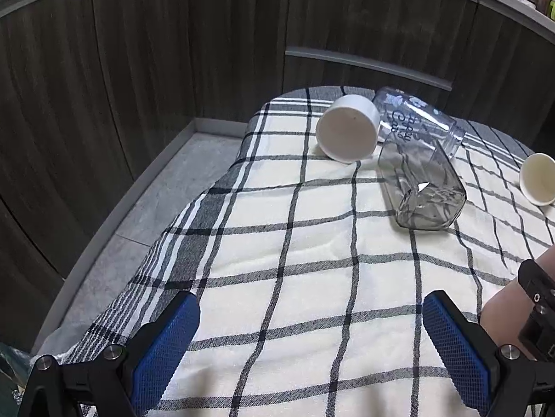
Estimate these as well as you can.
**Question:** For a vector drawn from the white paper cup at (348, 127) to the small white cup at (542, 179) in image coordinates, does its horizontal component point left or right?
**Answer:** right

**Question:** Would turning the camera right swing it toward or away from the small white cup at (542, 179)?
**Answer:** toward

